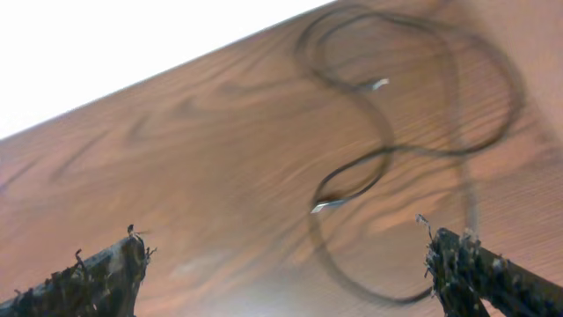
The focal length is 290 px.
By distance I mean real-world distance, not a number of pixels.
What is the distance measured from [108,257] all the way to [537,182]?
0.48 meters

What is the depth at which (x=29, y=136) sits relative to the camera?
473 mm

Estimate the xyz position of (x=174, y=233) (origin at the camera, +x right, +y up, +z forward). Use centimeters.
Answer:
(-15.0, -11.0, 41.0)

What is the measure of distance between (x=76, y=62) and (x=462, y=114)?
54.4 centimetres

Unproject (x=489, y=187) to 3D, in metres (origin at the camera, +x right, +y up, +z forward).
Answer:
(0.279, -0.040, 0.375)

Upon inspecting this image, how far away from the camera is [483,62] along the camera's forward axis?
0.41m

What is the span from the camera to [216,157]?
16.84 inches

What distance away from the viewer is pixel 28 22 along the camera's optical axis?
0.32 metres

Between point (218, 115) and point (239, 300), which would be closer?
point (239, 300)

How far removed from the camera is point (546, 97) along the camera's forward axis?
38.3 cm

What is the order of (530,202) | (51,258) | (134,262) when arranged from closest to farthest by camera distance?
(134,262) < (530,202) < (51,258)

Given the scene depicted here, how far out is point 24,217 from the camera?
17.45 inches

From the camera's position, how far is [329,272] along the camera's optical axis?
37.6cm

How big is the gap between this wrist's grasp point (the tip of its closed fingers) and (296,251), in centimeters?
30.7

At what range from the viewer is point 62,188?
1.463 ft

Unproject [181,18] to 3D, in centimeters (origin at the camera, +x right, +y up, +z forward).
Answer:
(-13.3, 19.0, 38.7)

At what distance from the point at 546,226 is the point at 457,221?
0.10 meters

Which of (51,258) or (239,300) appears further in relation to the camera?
(51,258)

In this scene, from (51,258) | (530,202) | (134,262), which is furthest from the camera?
(51,258)

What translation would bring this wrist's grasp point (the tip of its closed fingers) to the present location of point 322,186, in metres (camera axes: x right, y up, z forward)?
(0.061, -0.006, 0.306)

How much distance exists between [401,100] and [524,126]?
0.541ft

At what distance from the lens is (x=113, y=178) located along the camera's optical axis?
440mm

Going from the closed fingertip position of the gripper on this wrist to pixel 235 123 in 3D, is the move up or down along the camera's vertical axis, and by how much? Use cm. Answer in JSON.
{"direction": "up", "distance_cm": 8.6}

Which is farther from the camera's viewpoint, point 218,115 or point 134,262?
point 218,115

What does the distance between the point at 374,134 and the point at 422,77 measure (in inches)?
4.49

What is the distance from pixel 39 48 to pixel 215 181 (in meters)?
0.28

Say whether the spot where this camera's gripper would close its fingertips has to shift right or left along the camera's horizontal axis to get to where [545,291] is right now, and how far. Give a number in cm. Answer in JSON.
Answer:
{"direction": "right", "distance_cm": 5.4}
